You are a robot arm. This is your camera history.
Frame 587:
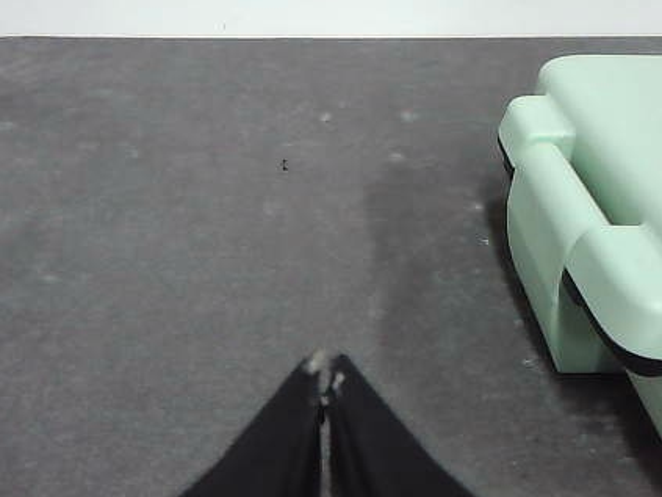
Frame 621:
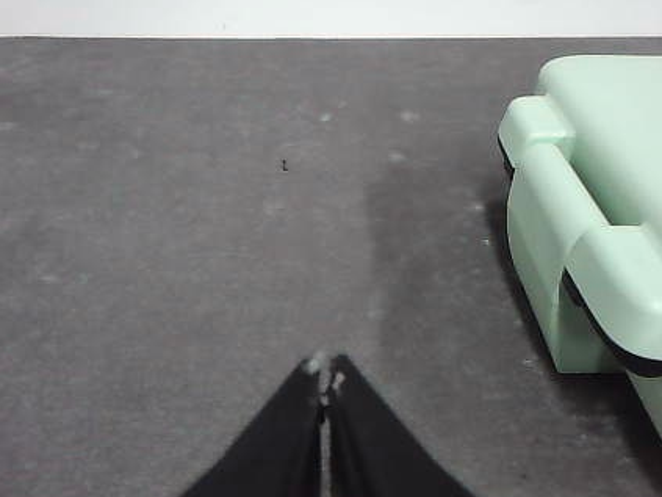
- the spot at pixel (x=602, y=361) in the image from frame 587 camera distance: 0.293 m
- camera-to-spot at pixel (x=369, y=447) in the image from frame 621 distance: 0.089 m
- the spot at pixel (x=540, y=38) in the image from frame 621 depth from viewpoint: 0.693 m
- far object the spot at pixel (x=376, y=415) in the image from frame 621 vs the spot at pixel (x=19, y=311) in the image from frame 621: the spot at pixel (x=19, y=311) in the image from frame 621
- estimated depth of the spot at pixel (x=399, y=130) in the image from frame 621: 0.514 m
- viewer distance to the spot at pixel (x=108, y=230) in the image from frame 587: 0.398 m
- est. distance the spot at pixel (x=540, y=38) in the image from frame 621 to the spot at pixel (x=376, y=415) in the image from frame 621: 0.668 m
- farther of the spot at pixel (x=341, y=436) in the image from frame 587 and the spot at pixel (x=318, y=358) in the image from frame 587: the spot at pixel (x=318, y=358) in the image from frame 587
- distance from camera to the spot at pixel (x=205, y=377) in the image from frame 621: 0.302 m
